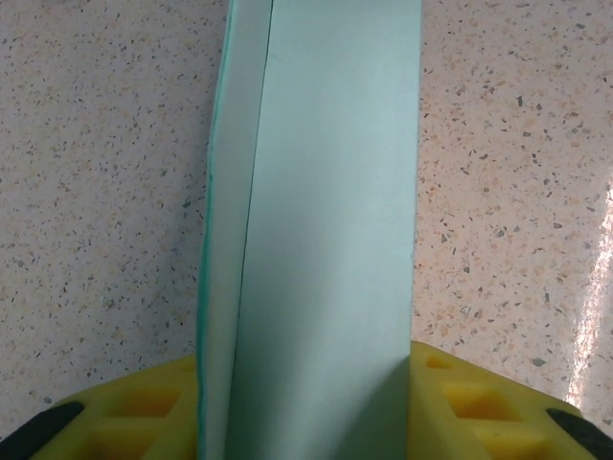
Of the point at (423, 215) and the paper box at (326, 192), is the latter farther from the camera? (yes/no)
No.
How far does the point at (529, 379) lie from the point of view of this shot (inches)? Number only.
6.3
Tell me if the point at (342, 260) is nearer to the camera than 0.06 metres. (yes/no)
No.
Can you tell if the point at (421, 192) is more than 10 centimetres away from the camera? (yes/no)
Yes.
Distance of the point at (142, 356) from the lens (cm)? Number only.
20.3
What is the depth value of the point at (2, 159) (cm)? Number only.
25.2
